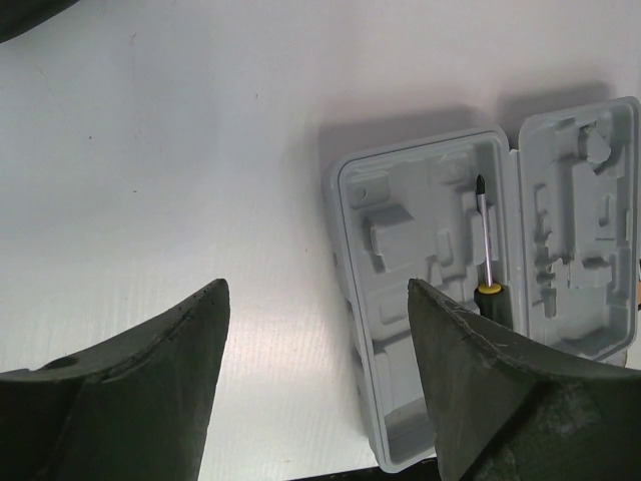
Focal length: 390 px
The camera's distance to the spot at x=164, y=339 comes out to 9.0 cm.
The segment joining the spot at x=108, y=198 and the spot at x=389, y=433 has a length of 21.7 cm.
In the depth comparison of the spot at x=46, y=157 and the spot at x=150, y=312, the closer one is the spot at x=46, y=157.
